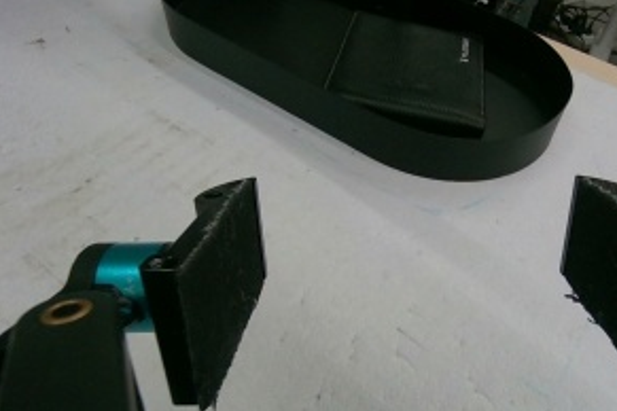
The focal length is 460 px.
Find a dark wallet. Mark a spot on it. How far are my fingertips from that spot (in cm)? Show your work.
Where the fingertips would meet: pixel (413, 259), depth ≈ 11.2 cm
Dark wallet: pixel (406, 70), depth ≈ 29.2 cm
Ahead = object depth - fingertip depth = 29.2 - 11.2 = 18.0 cm
Right of the fingertips ≈ 1.0 cm
Down from the fingertips ≈ -10.9 cm
Total distance = √(ahead² + right² + down²) = √(18.0² + 1.0² + (-10.9)²) = 21.1 cm
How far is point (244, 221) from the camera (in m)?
0.103
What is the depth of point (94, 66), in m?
0.291
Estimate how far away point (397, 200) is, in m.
0.241
